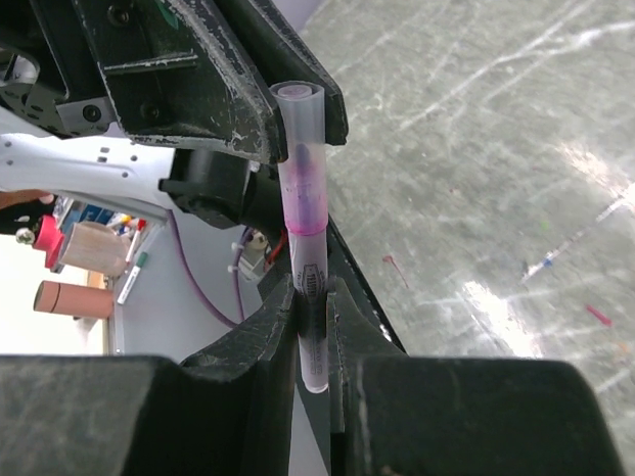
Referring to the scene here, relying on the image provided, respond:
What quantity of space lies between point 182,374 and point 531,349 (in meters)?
0.28

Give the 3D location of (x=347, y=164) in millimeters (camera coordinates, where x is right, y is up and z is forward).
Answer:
(33, 82, 447)

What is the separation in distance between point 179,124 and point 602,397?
0.27 m

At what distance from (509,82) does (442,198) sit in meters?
0.11

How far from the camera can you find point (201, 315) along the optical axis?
0.58 metres

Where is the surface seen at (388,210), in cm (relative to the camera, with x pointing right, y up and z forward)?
(6.8, 2.6, 38.7)

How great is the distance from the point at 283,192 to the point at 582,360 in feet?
0.78

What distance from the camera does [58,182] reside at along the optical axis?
391mm

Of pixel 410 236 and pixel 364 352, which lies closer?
pixel 364 352

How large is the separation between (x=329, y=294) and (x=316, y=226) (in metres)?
0.02

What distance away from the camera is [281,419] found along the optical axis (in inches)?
2.56

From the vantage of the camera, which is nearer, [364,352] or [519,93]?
[364,352]

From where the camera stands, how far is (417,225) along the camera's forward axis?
357mm

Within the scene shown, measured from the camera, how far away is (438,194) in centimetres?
35.0

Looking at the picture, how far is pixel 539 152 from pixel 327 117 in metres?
0.26

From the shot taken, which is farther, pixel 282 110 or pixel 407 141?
pixel 407 141

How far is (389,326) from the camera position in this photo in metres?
0.35

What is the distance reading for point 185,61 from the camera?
0.11m

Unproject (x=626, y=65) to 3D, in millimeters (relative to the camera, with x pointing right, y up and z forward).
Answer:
(213, 119, 267)

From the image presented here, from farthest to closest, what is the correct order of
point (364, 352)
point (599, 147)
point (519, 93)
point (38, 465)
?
point (519, 93)
point (599, 147)
point (364, 352)
point (38, 465)

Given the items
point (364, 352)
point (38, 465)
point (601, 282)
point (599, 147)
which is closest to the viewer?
point (38, 465)

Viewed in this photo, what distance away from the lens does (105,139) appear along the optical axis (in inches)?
15.43

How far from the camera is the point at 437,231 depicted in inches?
13.42
